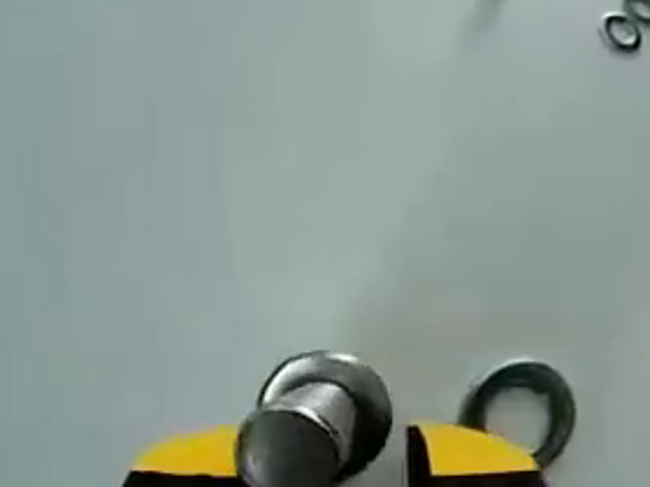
Q: depth of pixel column 555, row 376
[mm]
A: 132 millimetres
Q: i need the depth for pixel column 19, row 439
[mm]
A: 144 millimetres
Q: How much distance separates the camera from pixel column 105, row 379? [mm]
A: 146 millimetres
Q: From the camera, how far is pixel column 423, row 112? [mm]
A: 156 millimetres
Q: Would pixel column 186, row 168 be farther from the viewpoint than pixel column 175, row 485? Reply YES or NO.
A: YES
Q: Estimate depth: pixel column 170, row 154. [mm]
A: 162 millimetres
